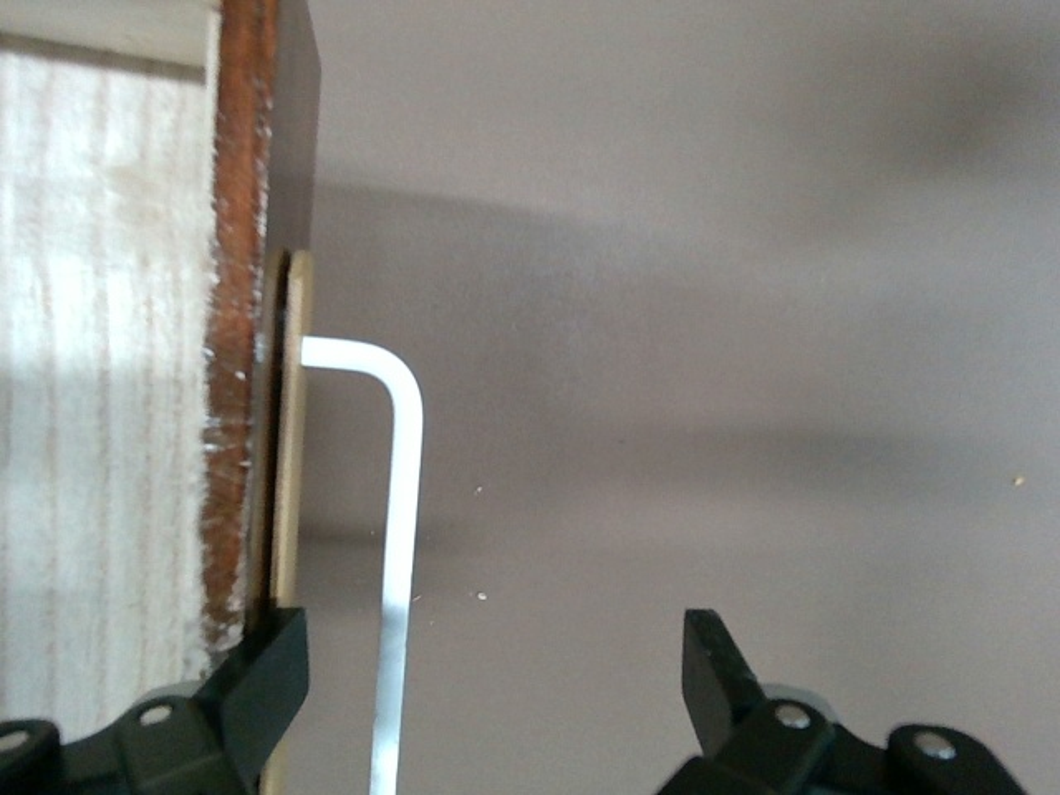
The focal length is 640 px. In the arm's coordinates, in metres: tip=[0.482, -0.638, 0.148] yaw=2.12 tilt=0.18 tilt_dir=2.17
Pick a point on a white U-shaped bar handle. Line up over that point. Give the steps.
White U-shaped bar handle: at (333, 355)
Where the gripper would land: (457, 505)
Gap right in the picture ≈ -0.036 m
Gap up in the picture ≈ 0.076 m
Picture right, in the arm's axes = (cos(yaw), sin(yaw)) = (cos(2.12), sin(2.12)) = (-0.522, 0.853)
Picture up, in the arm's axes = (-sin(yaw), cos(yaw)) = (-0.853, -0.522)
Move = gap right * picture right + gap up * picture up = -0.036 * (-0.522, 0.853) + 0.076 * (-0.853, -0.522) = (-0.046, -0.070) m
New position = tip + move = (0.482, -0.638) + (-0.046, -0.070) = (0.436, -0.708) m
Length of the move = sqrt((-0.046)^2 + (-0.070)^2) = 0.084 m
Lined up already (within 0.02 m)? 0.084 >= 0.02, so no
